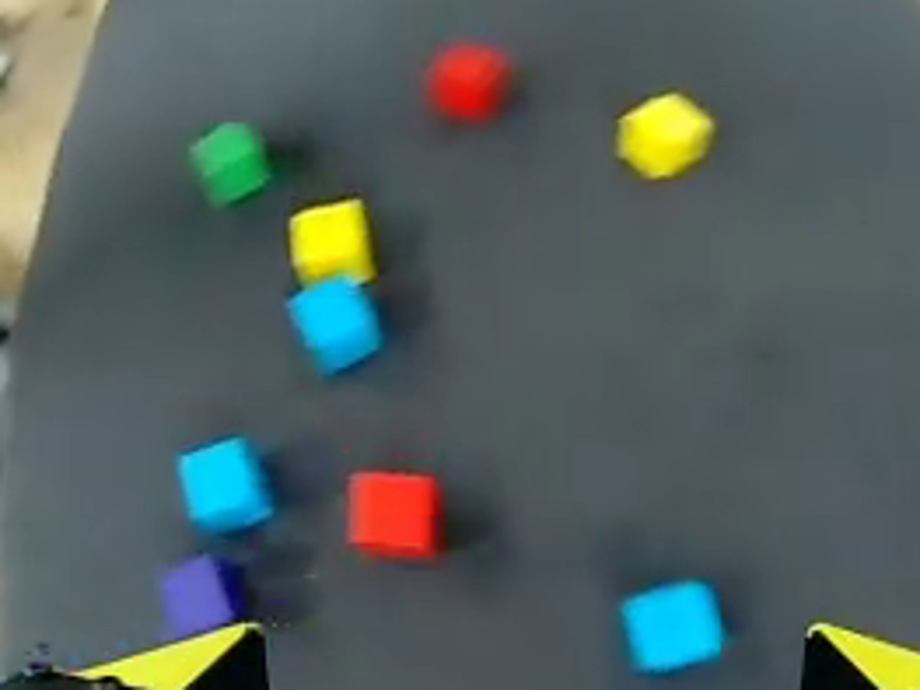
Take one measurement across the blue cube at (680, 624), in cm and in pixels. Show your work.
True span ~ 3.8 cm
Endpoints: (626, 638), (718, 615)
Span in the image = sqrt((718 - 626)**2 + (638 - 615)**2) = 95 px
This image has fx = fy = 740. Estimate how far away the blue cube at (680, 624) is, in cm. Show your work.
Depth = focal length * true span / span in the image = 740 * 3.8 / 95 = 29.6 cm
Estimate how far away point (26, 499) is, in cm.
30.5
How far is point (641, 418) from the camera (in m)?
0.348
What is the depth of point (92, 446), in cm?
31.9
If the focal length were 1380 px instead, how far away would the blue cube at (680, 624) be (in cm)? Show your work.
Depth = focal length * true span / span in the image = 1380 * 3.8 / 95 = 55.2 cm
